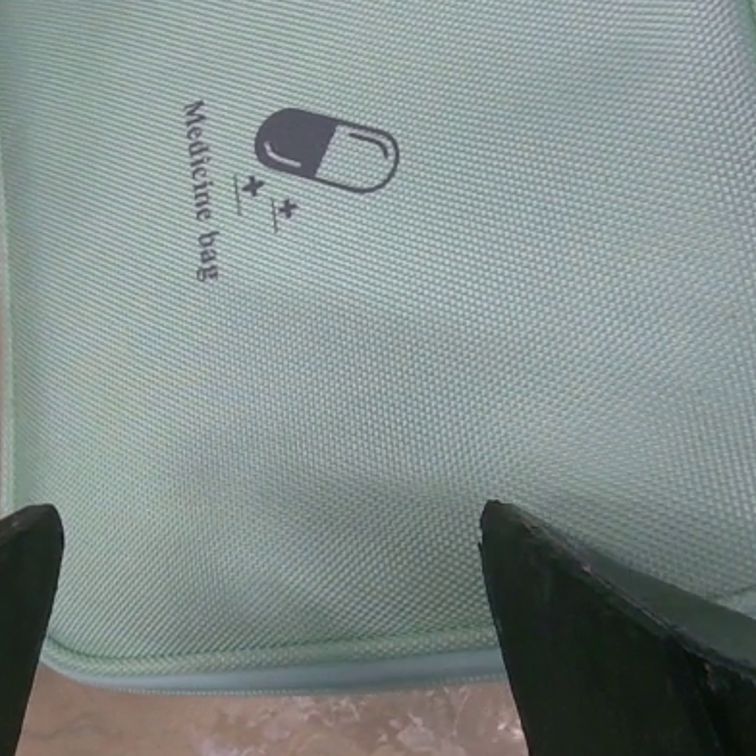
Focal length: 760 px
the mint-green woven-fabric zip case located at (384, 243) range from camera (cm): 18
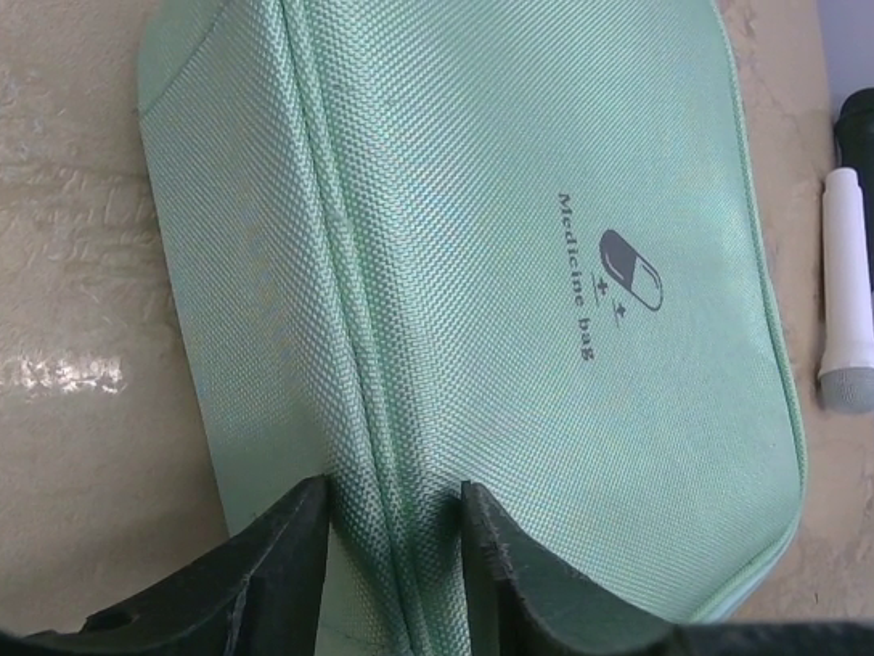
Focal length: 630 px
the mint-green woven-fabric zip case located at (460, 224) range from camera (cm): 16
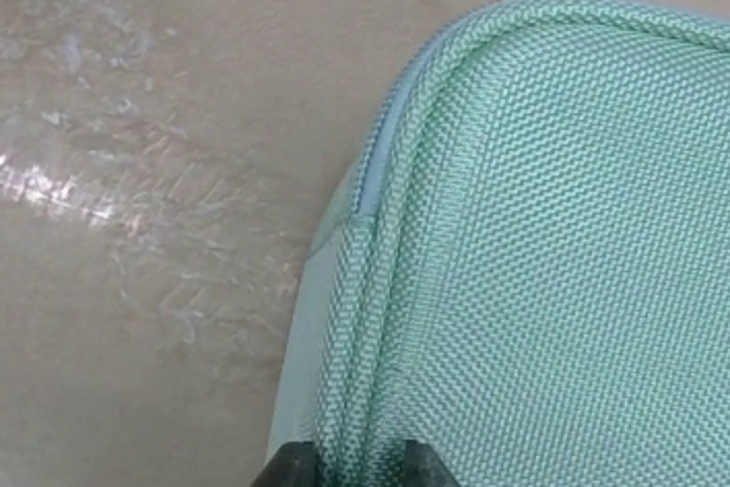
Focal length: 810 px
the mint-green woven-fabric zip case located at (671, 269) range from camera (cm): 15
